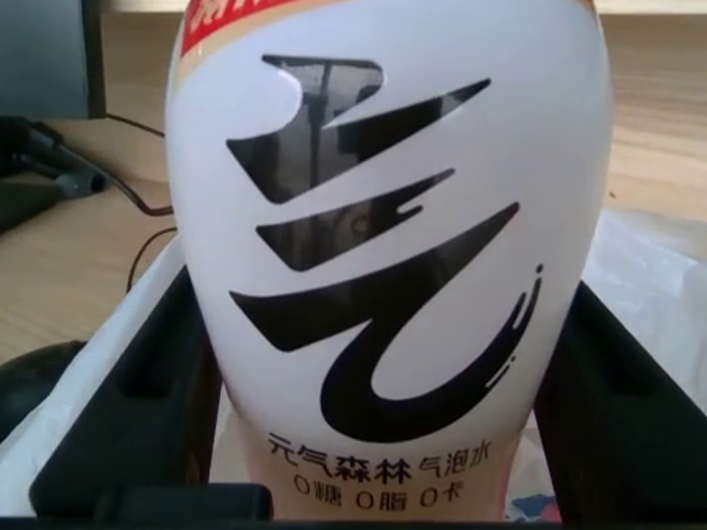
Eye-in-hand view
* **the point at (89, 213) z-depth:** 43cm
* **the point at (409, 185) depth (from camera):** 6cm
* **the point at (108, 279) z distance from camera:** 34cm
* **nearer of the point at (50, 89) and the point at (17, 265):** the point at (50, 89)
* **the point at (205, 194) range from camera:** 7cm
